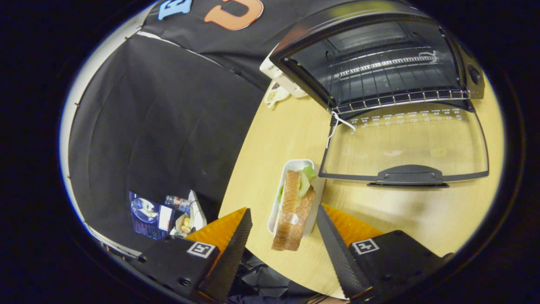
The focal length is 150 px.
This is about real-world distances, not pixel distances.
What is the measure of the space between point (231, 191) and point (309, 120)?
0.35 m

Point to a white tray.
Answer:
(301, 164)

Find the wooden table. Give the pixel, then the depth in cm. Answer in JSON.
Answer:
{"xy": [270, 138], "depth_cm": 43.5}

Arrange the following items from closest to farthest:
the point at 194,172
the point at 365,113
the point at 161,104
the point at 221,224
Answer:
the point at 221,224, the point at 365,113, the point at 161,104, the point at 194,172

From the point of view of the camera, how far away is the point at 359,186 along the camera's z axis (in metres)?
0.19

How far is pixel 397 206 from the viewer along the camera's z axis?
126 mm

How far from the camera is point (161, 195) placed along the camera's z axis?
723 mm

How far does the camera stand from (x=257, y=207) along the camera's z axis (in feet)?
1.11

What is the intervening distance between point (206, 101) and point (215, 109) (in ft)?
0.27

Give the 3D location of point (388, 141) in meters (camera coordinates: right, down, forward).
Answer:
(0.175, -0.017, 0.170)

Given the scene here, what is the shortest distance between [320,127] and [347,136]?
0.08 metres

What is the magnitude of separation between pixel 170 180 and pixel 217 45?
0.92m

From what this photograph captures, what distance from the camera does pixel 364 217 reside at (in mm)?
155

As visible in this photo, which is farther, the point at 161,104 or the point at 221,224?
the point at 161,104

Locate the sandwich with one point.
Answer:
(293, 212)

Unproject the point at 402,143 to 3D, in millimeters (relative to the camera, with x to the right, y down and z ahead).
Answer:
(187, -13, 149)

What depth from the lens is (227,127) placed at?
33.73 inches

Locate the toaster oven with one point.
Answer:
[377,58]

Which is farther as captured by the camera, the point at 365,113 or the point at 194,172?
the point at 194,172

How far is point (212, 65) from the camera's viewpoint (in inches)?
27.82

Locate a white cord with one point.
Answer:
(350,125)

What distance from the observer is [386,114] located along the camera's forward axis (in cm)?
18.9
